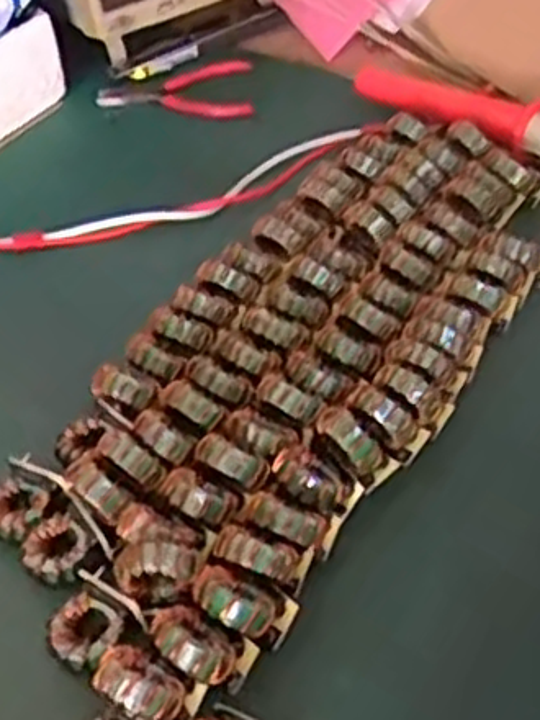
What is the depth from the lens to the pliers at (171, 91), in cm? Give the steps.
Edges: (104, 107), (250, 101)
True size across the line of sight: about 11.4 cm
Apparent size = sqrt((250 - 104)^2 + (107 - 101)^2) = 146 px
Focal length: about 1030 px
Distance = focal length * true size / apparent size = 1030 * 11.4 / 146 = 80.4 cm
